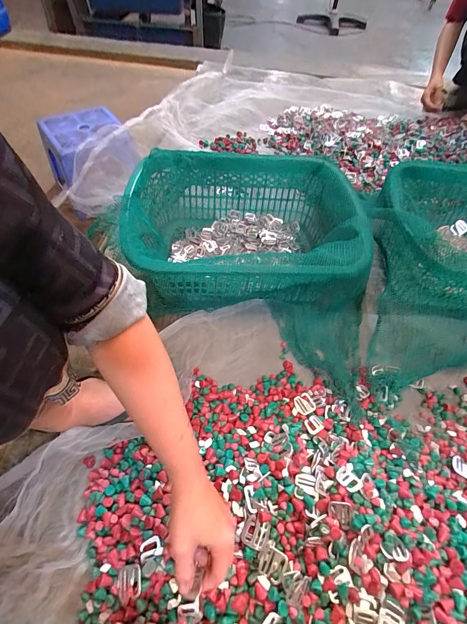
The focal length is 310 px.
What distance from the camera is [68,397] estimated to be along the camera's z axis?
0.316 m

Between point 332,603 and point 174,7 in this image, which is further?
point 174,7

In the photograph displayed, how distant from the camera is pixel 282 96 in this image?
54.41 inches

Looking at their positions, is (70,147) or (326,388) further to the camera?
(70,147)

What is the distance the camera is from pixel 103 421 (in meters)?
0.480

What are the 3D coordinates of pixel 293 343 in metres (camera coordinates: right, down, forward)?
(0.120, 0.063, 0.620)

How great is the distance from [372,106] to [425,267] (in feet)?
3.861

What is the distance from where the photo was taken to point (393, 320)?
630mm

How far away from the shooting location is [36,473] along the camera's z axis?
0.414 m

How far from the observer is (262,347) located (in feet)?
1.957

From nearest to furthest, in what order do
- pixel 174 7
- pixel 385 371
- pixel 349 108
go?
pixel 385 371, pixel 349 108, pixel 174 7

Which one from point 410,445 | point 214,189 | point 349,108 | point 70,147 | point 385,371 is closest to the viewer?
point 410,445

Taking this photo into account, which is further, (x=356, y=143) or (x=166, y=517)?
(x=356, y=143)

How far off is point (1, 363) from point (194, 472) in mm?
227

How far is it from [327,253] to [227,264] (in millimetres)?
169

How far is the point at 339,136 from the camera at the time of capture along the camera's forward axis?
0.999 meters

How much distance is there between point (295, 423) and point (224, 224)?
0.487 m

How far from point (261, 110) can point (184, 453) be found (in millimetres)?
1274

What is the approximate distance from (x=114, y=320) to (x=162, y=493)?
28.8 cm

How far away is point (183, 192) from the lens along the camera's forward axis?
2.455 ft

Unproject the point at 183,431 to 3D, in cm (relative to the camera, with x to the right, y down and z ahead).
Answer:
(-5.6, 13.2, 34.0)

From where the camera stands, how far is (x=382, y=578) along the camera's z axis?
380 millimetres

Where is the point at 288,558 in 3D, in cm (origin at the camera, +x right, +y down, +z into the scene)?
(7.0, 31.3, 39.0)
